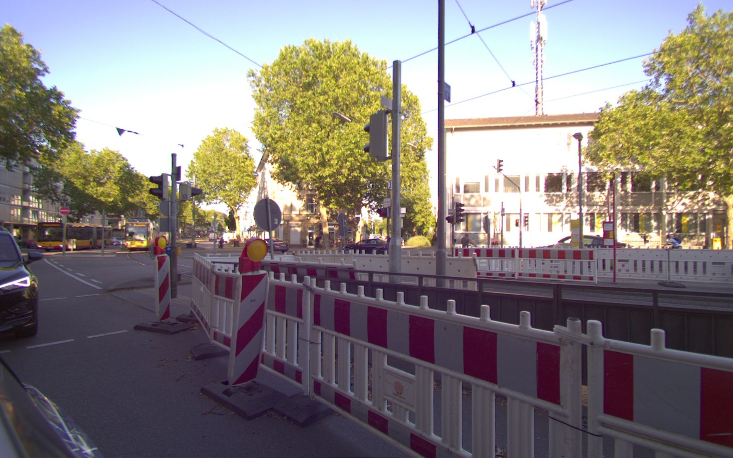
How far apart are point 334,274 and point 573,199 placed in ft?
122

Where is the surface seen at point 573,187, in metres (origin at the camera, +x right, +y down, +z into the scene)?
(20.06, -3.73, 35.97)

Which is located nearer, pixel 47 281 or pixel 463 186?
pixel 47 281

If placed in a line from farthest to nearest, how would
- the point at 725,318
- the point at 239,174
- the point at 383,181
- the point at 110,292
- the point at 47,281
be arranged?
the point at 239,174, the point at 383,181, the point at 47,281, the point at 110,292, the point at 725,318

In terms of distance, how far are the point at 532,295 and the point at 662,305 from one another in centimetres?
262

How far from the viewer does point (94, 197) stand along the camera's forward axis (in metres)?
61.1

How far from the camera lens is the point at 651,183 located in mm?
34820

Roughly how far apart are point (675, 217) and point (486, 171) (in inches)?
669

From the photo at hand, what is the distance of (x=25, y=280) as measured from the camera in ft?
18.2

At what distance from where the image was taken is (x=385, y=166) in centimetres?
4284

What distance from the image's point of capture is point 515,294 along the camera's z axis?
990 cm

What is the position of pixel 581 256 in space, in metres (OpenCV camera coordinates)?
(6.19, 0.79, 10.68)

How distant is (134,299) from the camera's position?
28.6ft

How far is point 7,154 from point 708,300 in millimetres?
55210

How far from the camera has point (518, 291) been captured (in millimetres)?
10728

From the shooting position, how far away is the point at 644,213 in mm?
35303

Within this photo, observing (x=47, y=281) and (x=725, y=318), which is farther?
(x=47, y=281)

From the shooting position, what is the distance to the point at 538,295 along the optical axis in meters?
9.69

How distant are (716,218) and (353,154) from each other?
108 ft

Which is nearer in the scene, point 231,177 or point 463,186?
point 463,186

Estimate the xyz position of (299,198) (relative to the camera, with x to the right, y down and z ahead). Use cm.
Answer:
(-855, -403, 5335)

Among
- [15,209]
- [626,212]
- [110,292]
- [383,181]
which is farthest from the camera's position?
[15,209]

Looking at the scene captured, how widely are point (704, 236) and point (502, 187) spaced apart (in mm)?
17579
